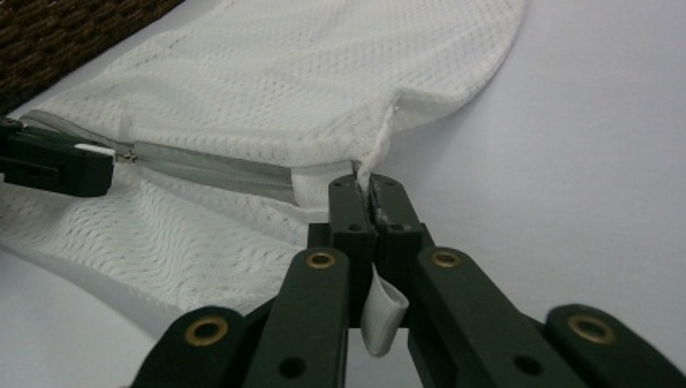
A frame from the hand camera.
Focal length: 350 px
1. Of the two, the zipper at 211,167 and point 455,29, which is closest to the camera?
The zipper at 211,167
